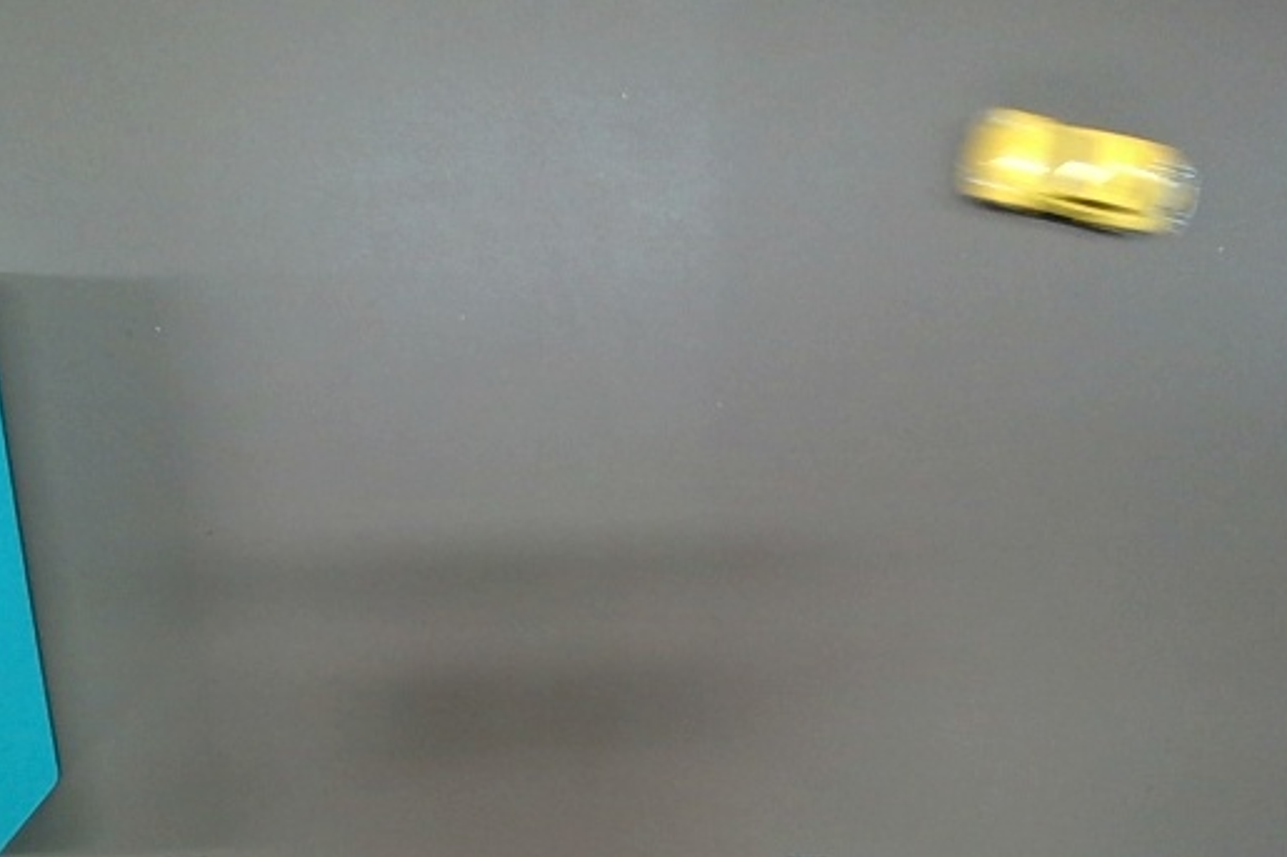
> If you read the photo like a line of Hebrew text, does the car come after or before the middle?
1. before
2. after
1.
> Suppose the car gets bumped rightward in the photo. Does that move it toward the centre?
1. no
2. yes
1.
